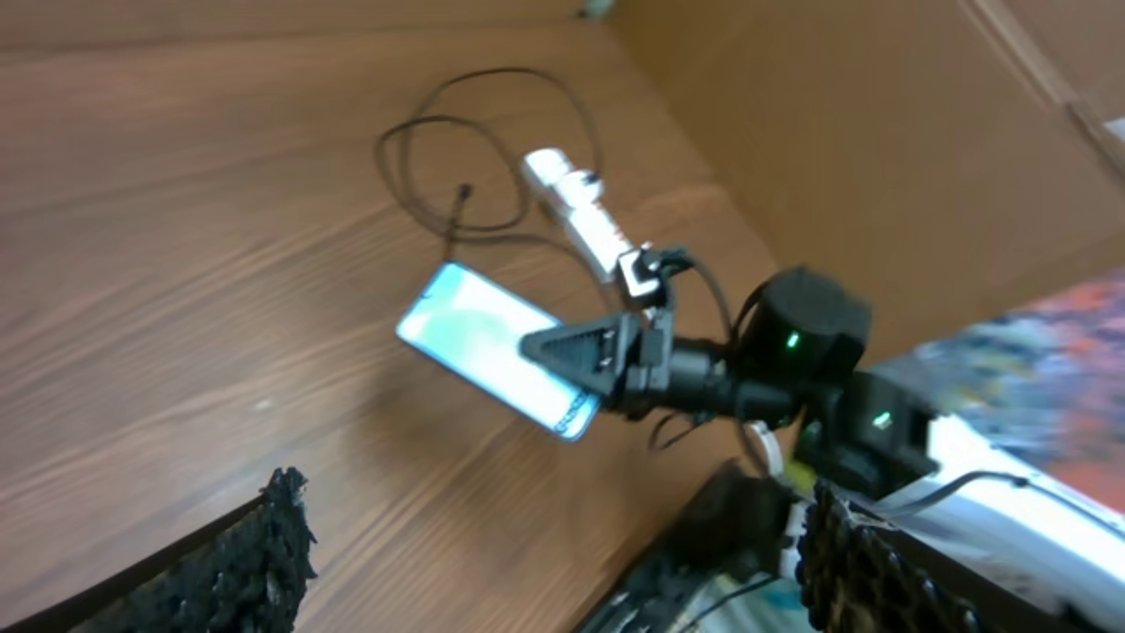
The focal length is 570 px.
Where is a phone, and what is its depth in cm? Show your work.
Position in the image: (466, 322)
Endpoints: (422, 293), (598, 403)
Apparent size = sqrt((598 - 422)^2 + (403 - 293)^2) = 208 px
True size: about 16.1 cm
Distance from the camera = focal length * true size / apparent size = 570 * 16.1 / 208 = 44.1 cm
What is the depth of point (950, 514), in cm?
39.1
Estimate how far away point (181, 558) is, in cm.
6.7
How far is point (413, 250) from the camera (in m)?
0.656
